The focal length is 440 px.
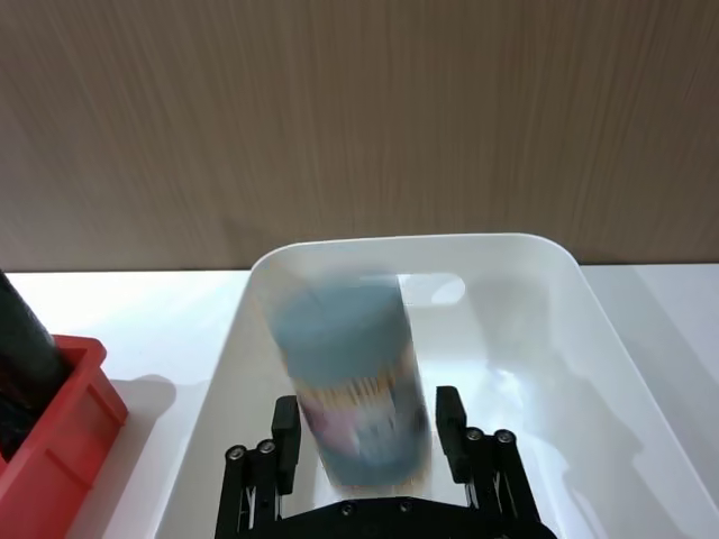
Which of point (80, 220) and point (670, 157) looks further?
point (80, 220)

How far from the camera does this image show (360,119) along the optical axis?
35.1cm

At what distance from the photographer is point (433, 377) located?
1.097 feet

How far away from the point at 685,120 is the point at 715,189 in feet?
0.239

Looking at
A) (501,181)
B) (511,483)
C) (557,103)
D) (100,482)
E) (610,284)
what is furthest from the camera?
(610,284)

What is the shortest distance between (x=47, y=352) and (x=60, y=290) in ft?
0.820

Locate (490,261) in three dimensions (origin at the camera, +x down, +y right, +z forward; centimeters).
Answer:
(-0.6, 8.4, 28.1)

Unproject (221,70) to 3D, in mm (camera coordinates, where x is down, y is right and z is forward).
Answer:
(-153, -104, 337)

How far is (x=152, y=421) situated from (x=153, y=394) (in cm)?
2.6

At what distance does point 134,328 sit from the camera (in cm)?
42.0

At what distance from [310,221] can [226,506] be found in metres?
0.319

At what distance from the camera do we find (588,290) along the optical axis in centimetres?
23.6

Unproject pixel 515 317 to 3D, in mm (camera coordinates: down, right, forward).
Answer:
(32, 106, 298)

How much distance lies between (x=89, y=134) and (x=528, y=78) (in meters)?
0.365

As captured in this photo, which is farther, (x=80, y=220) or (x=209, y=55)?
(x=80, y=220)

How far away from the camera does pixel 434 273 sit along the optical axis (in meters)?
0.290

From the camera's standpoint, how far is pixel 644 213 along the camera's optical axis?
0.376 meters

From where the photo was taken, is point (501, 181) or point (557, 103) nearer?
point (557, 103)

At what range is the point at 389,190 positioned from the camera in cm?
38.9

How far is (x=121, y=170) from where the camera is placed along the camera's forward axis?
0.404m

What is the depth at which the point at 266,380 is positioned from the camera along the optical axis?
0.894ft

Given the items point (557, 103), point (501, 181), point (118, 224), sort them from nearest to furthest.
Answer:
point (557, 103) < point (501, 181) < point (118, 224)

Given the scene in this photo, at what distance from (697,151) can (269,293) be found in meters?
0.339
